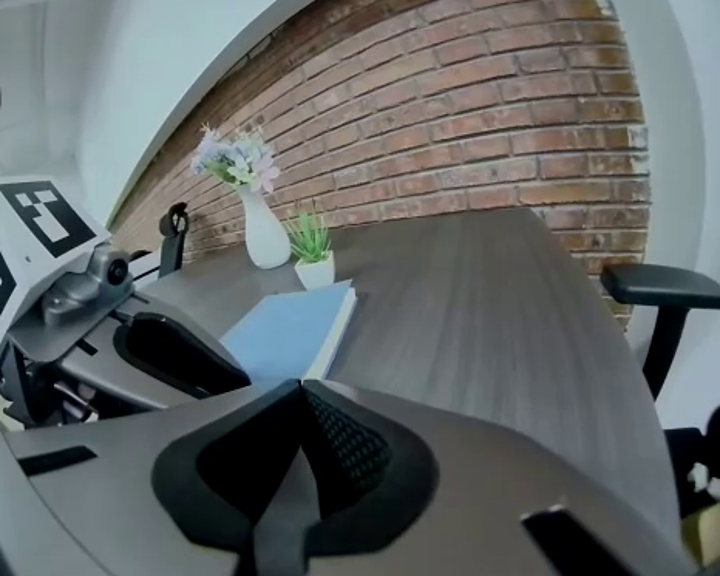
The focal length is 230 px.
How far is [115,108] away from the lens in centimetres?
76.8

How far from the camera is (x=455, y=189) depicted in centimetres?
56.6

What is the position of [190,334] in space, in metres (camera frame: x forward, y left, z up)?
(0.138, 0.119, -0.036)

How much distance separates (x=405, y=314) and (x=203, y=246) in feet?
4.506

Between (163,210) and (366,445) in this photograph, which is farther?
(163,210)

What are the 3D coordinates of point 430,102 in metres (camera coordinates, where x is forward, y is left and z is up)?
(0.478, -0.194, 0.441)

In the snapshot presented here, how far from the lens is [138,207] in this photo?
1431mm

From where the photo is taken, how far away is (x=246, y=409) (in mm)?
73

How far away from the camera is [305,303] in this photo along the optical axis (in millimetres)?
293

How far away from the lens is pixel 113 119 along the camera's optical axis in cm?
82.8

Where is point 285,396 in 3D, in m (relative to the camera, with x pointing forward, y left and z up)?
(0.091, 0.030, -0.046)

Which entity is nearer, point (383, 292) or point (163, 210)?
point (383, 292)

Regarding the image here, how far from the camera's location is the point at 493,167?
504mm

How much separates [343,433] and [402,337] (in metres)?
0.157

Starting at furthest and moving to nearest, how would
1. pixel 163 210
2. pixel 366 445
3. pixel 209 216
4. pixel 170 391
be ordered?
pixel 163 210
pixel 209 216
pixel 170 391
pixel 366 445

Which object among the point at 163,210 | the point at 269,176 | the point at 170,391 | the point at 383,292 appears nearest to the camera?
the point at 170,391

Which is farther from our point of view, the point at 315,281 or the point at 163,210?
the point at 163,210

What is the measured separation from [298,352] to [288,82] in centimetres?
80.5

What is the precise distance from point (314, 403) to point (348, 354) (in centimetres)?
12.9

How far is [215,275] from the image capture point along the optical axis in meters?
0.575

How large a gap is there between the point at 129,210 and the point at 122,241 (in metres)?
1.003

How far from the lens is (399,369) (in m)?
0.195

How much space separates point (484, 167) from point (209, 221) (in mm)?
1236
